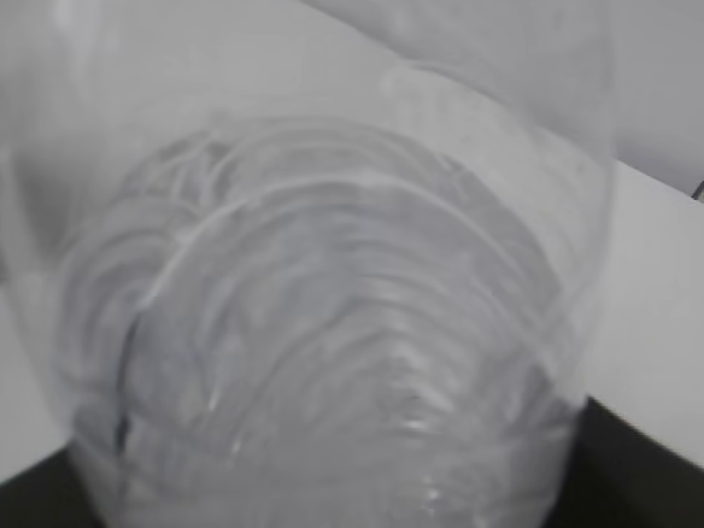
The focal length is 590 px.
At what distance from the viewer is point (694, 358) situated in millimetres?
299

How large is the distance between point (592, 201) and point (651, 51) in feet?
0.326

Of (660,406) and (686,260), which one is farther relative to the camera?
(686,260)

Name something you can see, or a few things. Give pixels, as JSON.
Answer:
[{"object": "bottle", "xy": [322, 318]}, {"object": "water", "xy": [322, 368]}]

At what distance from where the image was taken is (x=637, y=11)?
0.352 meters

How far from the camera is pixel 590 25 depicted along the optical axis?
371mm

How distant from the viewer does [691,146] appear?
1.239 ft

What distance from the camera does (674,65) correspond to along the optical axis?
1.171 ft

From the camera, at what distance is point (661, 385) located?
284mm

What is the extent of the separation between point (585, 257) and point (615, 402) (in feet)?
0.296

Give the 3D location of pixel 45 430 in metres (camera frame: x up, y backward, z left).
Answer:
(-0.060, -0.220, 0.111)

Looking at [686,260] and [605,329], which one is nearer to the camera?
[605,329]

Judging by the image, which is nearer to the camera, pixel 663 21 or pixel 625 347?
pixel 625 347

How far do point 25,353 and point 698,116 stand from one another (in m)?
0.388

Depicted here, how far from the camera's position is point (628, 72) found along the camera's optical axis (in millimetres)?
374

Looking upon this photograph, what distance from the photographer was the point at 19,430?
8.60 inches

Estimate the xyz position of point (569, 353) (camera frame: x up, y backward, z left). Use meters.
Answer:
(-0.043, -0.284, -0.104)

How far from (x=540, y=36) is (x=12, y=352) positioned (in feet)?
1.160
